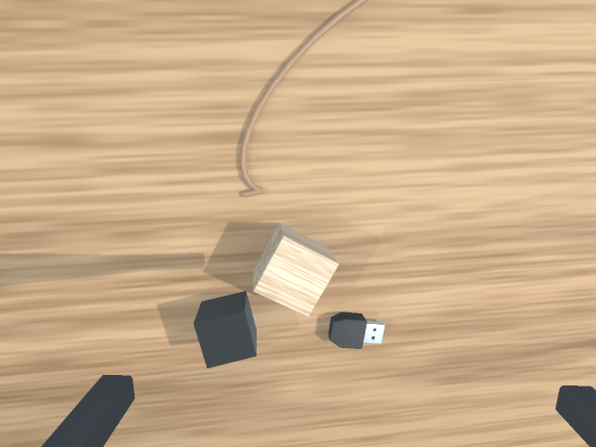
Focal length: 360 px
> depth of the plug at x=354, y=331
20.1 cm.
> What's the depth to the point at x=326, y=165?
Approximately 19.1 cm.
> What distance separates the cube at x=293, y=270 from the camera?
The cube at x=293, y=270 sits about 16.9 cm away.
> Distance of the point at x=31, y=289 from the lens?
About 18.7 cm from the camera.
> How far away from the viewer does the point at x=203, y=190 sit?
Approximately 18.6 cm.
> Work out how far the point at x=97, y=83 is from the camera's viewpoint.
Depth: 17.0 cm.
> Tell me the distance from the viewpoint to the point at x=12, y=272.
Maybe 18.5 cm.
